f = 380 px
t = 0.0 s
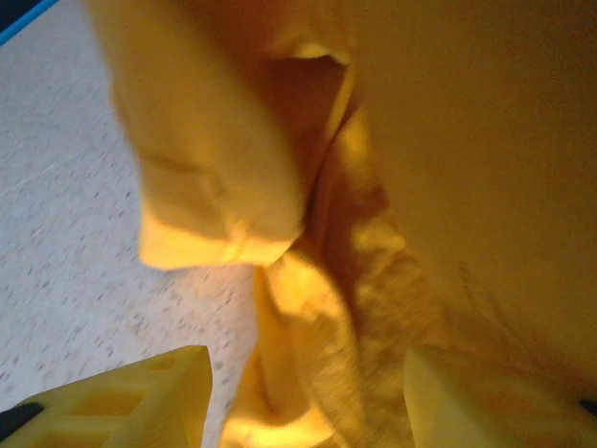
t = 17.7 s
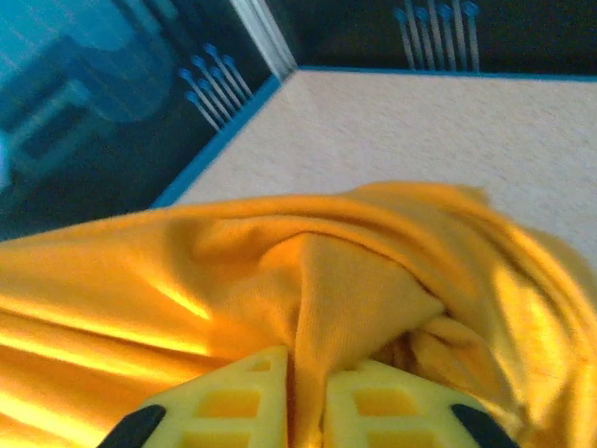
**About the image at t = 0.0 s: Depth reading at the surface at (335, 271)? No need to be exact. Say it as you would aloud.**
Seventeen centimetres

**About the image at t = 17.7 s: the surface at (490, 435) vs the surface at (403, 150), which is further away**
The surface at (403, 150)

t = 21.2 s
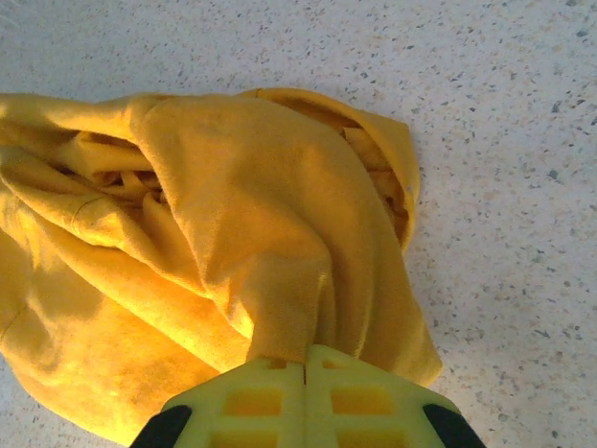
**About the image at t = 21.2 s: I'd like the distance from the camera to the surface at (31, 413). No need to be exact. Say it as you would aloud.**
Twenty-nine centimetres

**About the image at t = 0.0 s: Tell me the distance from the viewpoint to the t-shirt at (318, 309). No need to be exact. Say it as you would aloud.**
Sixteen centimetres

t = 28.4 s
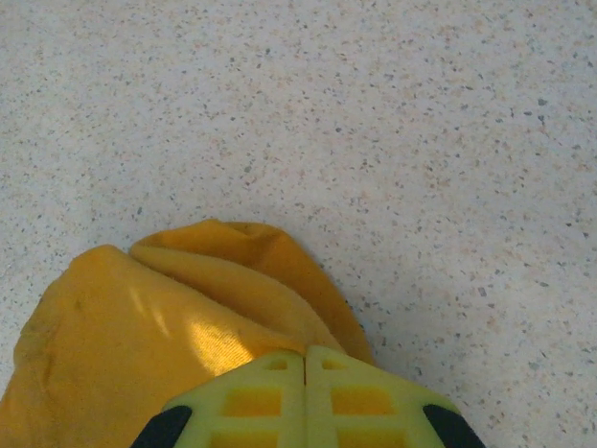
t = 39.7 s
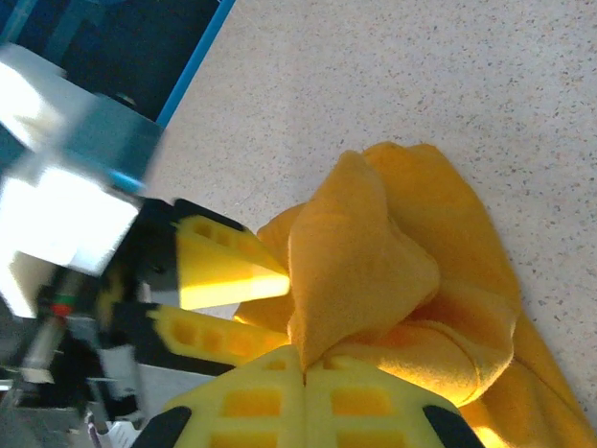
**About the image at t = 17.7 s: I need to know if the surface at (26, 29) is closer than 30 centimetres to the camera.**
No

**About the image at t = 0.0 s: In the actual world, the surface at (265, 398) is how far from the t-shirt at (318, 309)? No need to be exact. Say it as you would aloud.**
Four centimetres

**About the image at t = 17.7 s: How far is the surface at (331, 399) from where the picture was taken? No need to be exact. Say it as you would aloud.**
Seven centimetres

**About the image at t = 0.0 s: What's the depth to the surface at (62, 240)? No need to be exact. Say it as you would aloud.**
Twenty-five centimetres

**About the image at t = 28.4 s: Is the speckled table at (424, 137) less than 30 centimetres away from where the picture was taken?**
Yes

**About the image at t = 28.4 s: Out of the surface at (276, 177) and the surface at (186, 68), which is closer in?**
The surface at (276, 177)

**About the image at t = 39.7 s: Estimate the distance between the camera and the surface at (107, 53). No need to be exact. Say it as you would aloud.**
Sixty-three centimetres

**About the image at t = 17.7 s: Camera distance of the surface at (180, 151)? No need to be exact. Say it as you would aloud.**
Seventy-six centimetres

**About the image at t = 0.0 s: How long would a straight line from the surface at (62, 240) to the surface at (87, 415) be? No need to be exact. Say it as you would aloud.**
Twenty-two centimetres

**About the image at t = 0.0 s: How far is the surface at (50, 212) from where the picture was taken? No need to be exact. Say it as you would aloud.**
Twenty-seven centimetres

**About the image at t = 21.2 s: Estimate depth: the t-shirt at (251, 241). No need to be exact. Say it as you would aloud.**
Twelve centimetres

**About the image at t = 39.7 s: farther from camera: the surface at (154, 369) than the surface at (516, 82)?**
No

